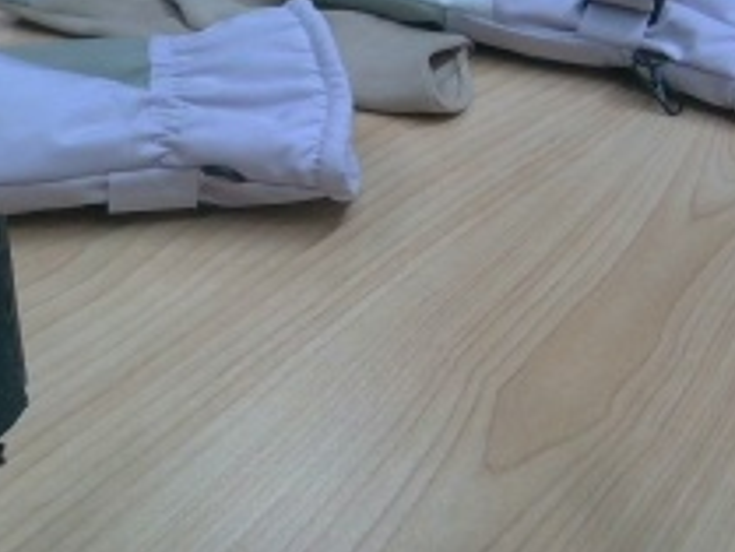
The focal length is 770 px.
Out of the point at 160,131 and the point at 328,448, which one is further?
the point at 160,131

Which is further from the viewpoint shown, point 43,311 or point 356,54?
point 356,54

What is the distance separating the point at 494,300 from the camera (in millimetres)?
210

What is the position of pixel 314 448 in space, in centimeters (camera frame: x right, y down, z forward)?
(-1.2, 3.7, 16.7)

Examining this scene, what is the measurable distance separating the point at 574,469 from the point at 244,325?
86 mm

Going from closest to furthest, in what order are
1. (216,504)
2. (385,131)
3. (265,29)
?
(216,504), (265,29), (385,131)

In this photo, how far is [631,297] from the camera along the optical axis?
215 mm

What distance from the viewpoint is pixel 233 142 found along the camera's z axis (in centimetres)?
20.9

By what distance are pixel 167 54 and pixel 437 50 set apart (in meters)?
0.114

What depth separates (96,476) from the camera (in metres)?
0.157

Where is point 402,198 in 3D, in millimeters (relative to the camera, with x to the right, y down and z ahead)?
(11, -25, 249)

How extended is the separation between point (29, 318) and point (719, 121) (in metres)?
0.263

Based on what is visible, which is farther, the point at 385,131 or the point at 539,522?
the point at 385,131

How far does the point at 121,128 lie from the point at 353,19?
0.537ft

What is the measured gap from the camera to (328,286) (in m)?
0.212

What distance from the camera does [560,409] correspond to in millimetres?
180

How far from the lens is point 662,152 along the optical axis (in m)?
0.283

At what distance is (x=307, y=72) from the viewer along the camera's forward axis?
0.232m

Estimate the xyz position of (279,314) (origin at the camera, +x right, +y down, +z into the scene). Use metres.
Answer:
(-0.023, 0.010, 0.201)

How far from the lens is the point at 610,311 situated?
0.209 m

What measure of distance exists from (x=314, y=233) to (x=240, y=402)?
0.070 metres

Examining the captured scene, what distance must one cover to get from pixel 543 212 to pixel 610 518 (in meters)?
0.112

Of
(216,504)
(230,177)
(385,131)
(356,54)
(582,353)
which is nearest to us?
(216,504)
